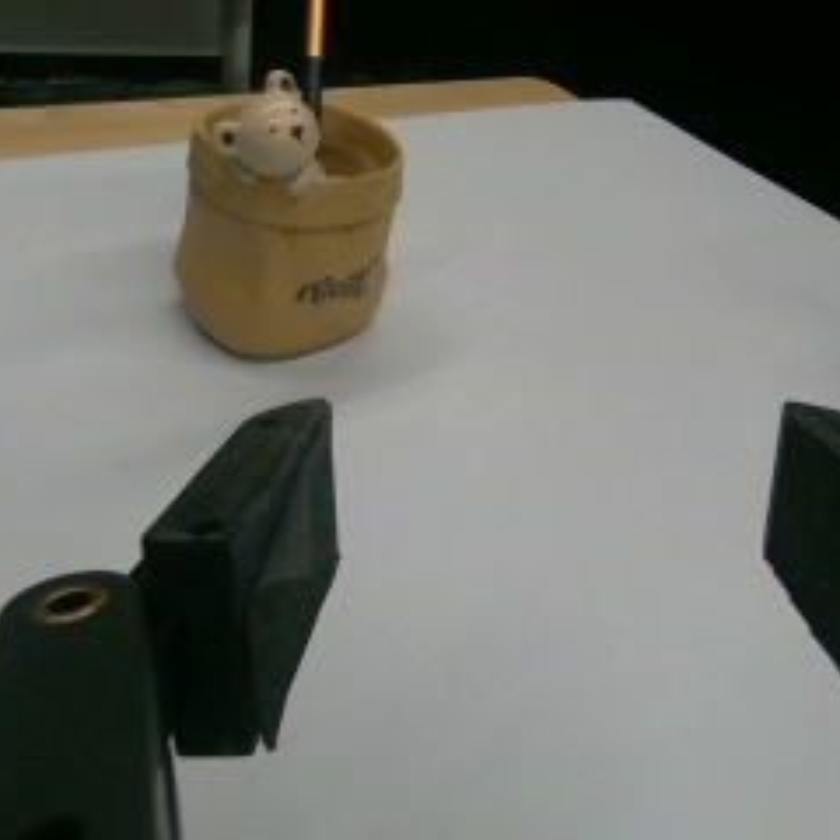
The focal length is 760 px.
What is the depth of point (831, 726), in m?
0.238
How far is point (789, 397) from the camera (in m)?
0.385
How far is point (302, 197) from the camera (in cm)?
26.2
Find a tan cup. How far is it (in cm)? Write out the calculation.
Location: (281, 253)
Edge pixels: (187, 218), (385, 243)
Size in pixels = sqrt((385 - 187)^2 + (243 - 218)^2) = 200 px
True size: about 7.4 cm
Depth = focal length * true size / size in pixels = 760 * 7.4 / 200 = 28.1 cm
